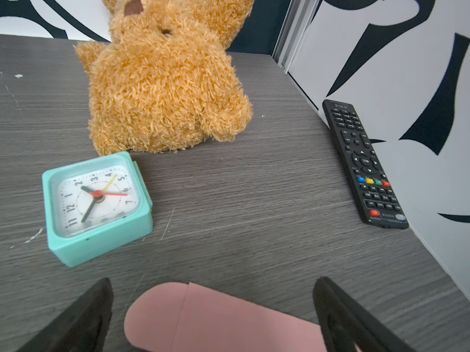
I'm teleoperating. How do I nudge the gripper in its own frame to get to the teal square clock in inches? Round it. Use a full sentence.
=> The end effector reaches the teal square clock with its fingertips after moving 3 inches left, 0 inches up and 2 inches forward.
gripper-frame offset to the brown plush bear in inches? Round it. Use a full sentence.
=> The gripper-frame move from the fingertips to the brown plush bear is 1 inch left, 3 inches up and 4 inches forward.
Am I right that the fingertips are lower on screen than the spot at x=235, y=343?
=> No.
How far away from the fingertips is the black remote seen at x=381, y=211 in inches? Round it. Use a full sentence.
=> The gap between the jaw tips and the black remote is about 8 inches.
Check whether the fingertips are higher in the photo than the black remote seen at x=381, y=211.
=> No.
